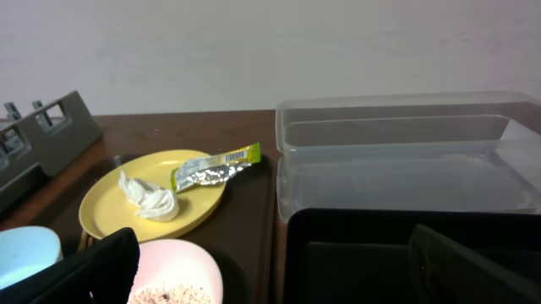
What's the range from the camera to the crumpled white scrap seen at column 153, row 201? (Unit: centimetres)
about 32.7cm

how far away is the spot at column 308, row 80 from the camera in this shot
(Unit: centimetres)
about 57.3cm

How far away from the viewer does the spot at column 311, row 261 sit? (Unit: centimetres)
about 27.9cm

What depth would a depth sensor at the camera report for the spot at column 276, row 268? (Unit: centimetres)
about 27.4cm

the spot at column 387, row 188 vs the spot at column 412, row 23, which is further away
the spot at column 412, row 23

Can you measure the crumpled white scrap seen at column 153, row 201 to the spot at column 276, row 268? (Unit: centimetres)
about 16.6cm

